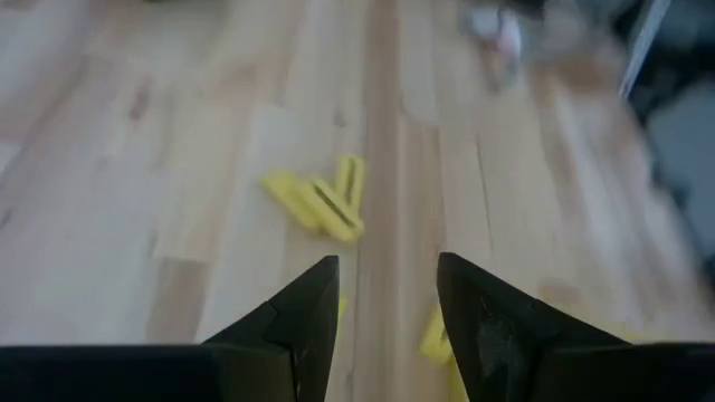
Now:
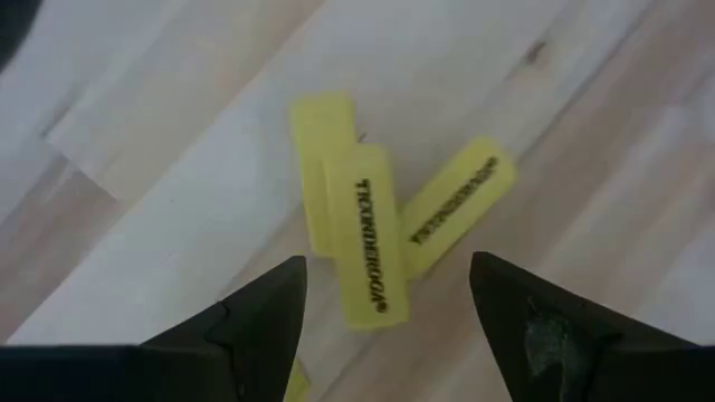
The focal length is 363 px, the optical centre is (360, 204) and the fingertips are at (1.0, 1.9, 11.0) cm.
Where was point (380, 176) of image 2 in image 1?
[317, 180]
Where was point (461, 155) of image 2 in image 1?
[340, 161]
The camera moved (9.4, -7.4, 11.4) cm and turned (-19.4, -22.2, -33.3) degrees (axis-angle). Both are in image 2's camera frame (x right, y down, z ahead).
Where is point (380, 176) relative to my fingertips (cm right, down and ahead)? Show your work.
Match in image 1: (317, 180)
Lens distortion: small
Corrected for the turn = (317, 180) rotated by (19.4, 22.2, 33.3) degrees = (518, 72)
Shift in x = 518 - 380 = 138 px
Pixels from centre = 518 - 360 = 158 px
Depth = (focal length * move right - pixels from centre * move ahead) / shift = (363 * 9.4 - 158 * 11.4) / 138 = (3412.2 - 1801.2) / 138 = 1611 / 138 = 11.7 cm
Right of the camera = (x - centre x) * depth / focal length = (380 - 360) * 11.7 / 363 = 0.6 cm
Down from the camera = (y - centre y) * depth / focal length = (176 - 204) * 11.7 / 363 = -0.9 cm
From the fingertips = (right, down, depth) - fingertips = (0.6, -0.9, 11.7) - (1.0, 1.9, 11.0) = (-0.4, -2.8, 0.7) cm
Between the fingers? no
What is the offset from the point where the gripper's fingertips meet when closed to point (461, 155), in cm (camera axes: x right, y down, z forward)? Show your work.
Match in image 1: (340, 161)
Lens distortion: small
Corrected for the turn = (340, 161) rotated by (19.4, 22.2, 33.3) degrees = (557, 64)
Shift in x = 557 - 461 = 96 px
Pixels from centre = 557 - 360 = 197 px
Depth = (focal length * move right - pixels from centre * move ahead) / shift = (363 * 9.4 - 197 * 11.4) / 96 = (3412.2 - 2245.8) / 96 = 1166.4 / 96 = 12.2 cm
Right of the camera = (x - centre x) * depth / focal length = (461 - 360) * 12.2 / 363 = 3.4 cm
Down from the camera = (y - centre y) * depth / focal length = (155 - 204) * 12.2 / 363 = -1.6 cm
From the fingertips = (right, down, depth) - fingertips = (3.4, -1.6, 12.2) - (1.0, 1.9, 11.0) = (2.4, -3.5, 1.2) cm
Between the fingers? no
